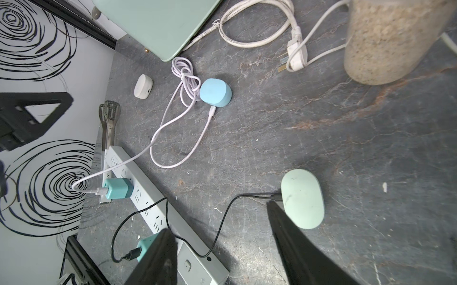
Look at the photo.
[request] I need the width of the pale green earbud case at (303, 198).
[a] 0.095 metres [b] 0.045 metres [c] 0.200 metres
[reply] b
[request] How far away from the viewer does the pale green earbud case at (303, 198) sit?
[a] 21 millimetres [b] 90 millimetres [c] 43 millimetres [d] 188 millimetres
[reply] d
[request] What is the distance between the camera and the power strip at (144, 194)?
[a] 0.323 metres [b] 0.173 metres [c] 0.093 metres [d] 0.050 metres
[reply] a
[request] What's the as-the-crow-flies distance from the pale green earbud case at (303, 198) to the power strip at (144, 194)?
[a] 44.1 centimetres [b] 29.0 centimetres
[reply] b
